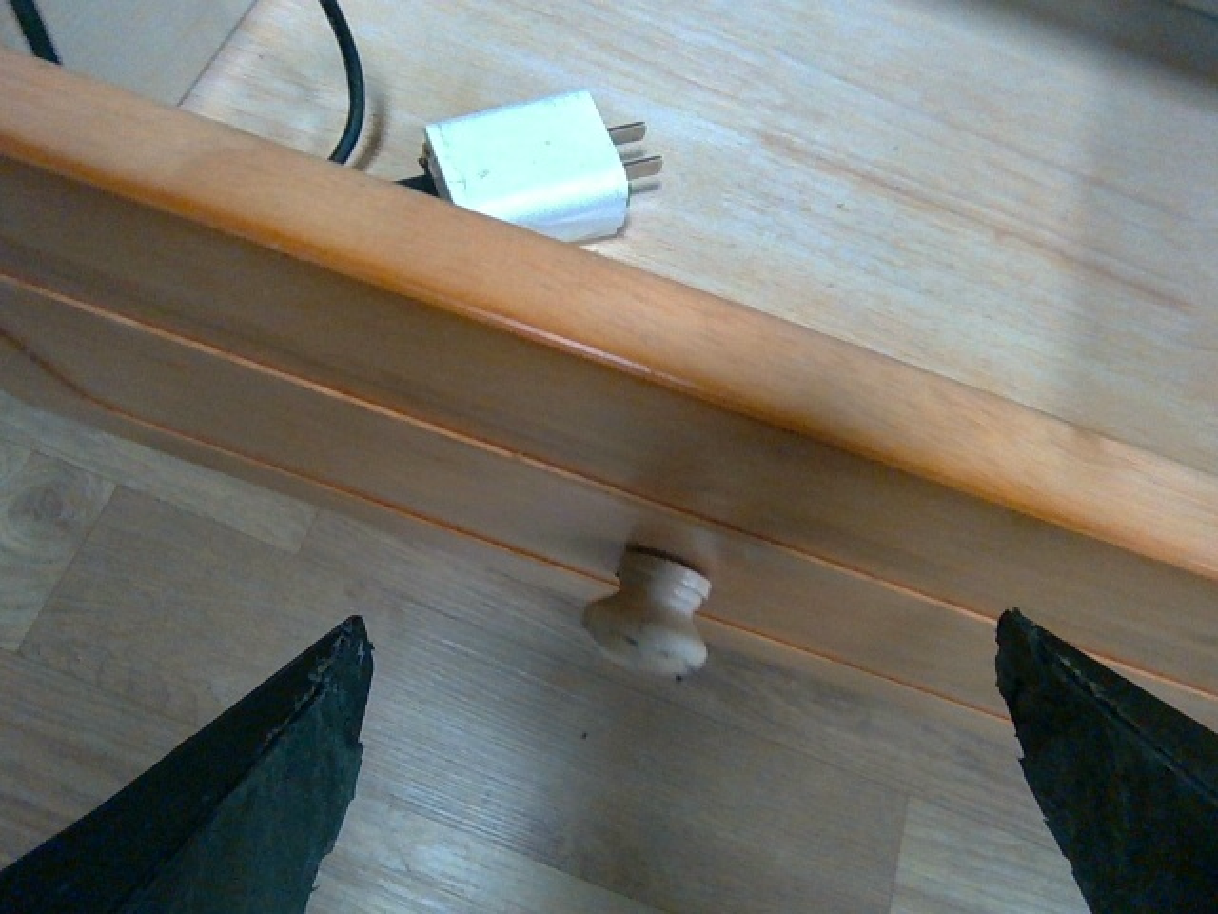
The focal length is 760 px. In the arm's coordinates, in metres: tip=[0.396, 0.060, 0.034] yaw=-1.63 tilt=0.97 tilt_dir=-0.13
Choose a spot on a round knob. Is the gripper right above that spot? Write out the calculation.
Round knob: at (644, 629)
Where the gripper would land: (552, 778)
Error right in the picture: about 0.001 m
Error up in the picture: about 0.009 m
Picture right, in the arm's axes = (cos(yaw), sin(yaw)) = (cos(-1.63), sin(-1.63)) = (-0.059, -0.998)
Picture up, in the arm's axes = (-sin(yaw), cos(yaw)) = (0.998, -0.059)
Move = error right * picture right + error up * picture up = 0.001 * (-0.059, -0.998) + 0.009 * (0.998, -0.059) = (0.009, -0.002) m
Goal = tip + move = (0.396, 0.060) + (0.009, -0.002) = (0.405, 0.058) m
Distance to move = sqrt(0.009^2 + (-0.002)^2) = 0.009 m
Lined up (within 0.02 m)? 0.009 < 0.02, so yes
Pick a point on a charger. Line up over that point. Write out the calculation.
Charger: at (539, 166)
Where the gripper would land: (552, 778)
Error right in the picture: about -0.022 m
Error up in the picture: about 0.126 m
Picture right, in the arm's axes = (cos(yaw), sin(yaw)) = (cos(-1.63), sin(-1.63)) = (-0.059, -0.998)
Picture up, in the arm's axes = (-sin(yaw), cos(yaw)) = (0.998, -0.059)
Move = error right * picture right + error up * picture up = -0.022 * (-0.059, -0.998) + 0.126 * (0.998, -0.059) = (0.127, 0.015) m
Goal = tip + move = (0.396, 0.060) + (0.127, 0.015) = (0.523, 0.075) m
Distance to move = sqrt(0.127^2 + 0.015^2) = 0.128 m
Lined up already (within 0.02 m)? 0.128 >= 0.02, so no
